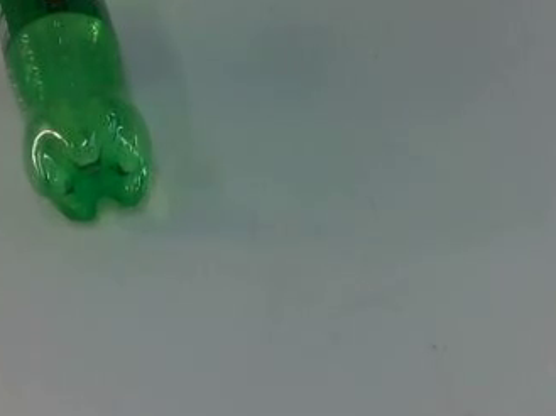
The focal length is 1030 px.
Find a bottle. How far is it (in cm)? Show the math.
Location: (87, 137)
Opposite edges: (8, 71), (115, 38)
Apparent size = √((115 - 8)² + (71 - 38)²) = 112 px
True size ≈ 5.6 cm
Distance = focal length × true size / apparent size = 1030 × 5.6 / 112 = 51.5 cm
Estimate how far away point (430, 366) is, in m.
0.455
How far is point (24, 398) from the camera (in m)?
0.453
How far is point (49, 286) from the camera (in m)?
0.492
